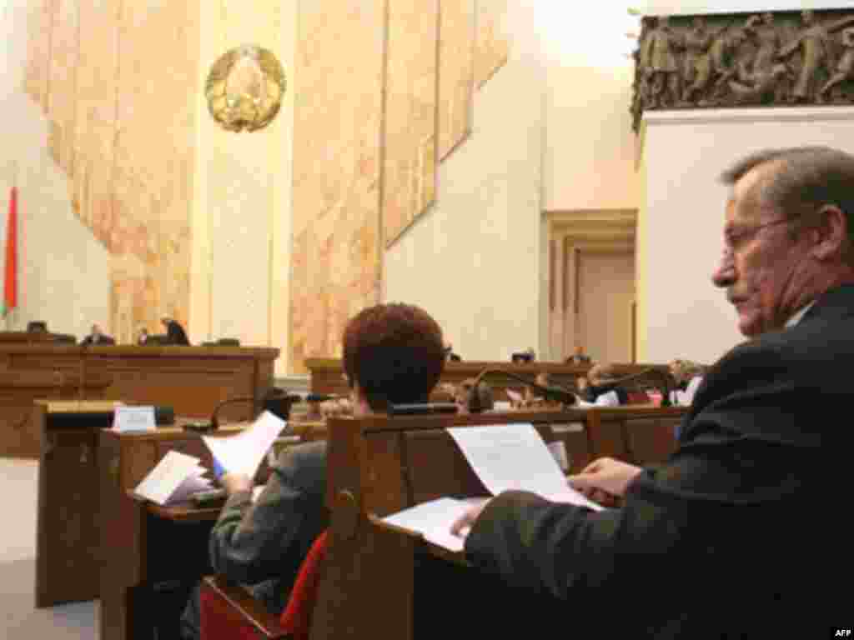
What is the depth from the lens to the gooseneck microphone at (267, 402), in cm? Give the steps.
Edge pixels: (213, 412), (299, 401)
Actual span parallel to the image plane ≈ 31.7 cm
Span in pixels = √((299 − 213)² + (412 − 401)²) = 87 px
Focal length ≈ 800 px
Distance = focal length × actual span / span in pixels = 800 × 31.7 / 87 = 291.5 cm
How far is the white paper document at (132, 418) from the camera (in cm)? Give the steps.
Edge pixels: (113, 421), (156, 423)
Actual span parallel to the image plane ≈ 17.4 cm
Span in pixels = √((156 − 113)² + (423 − 421)²) = 43 px
Distance = focal length × actual span / span in pixels = 800 × 17.4 / 43 = 323.7 cm
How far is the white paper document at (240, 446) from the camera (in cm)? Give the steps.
Edge pixels: (210, 453), (285, 422)
Actual span parallel to the image plane ≈ 25.7 cm
Span in pixels = √((285 − 210)² + (453 − 422)²) = 81 px
Distance = focal length × actual span / span in pixels = 800 × 25.7 / 81 = 253.8 cm
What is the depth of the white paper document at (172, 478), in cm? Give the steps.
Edge pixels: (134, 495), (205, 467)
Actual span parallel to the image plane ≈ 25.1 cm
Span in pixels = √((205 − 134)² + (495 − 467)²) = 76 px
Distance = focal length × actual span / span in pixels = 800 × 25.1 / 76 = 264.2 cm
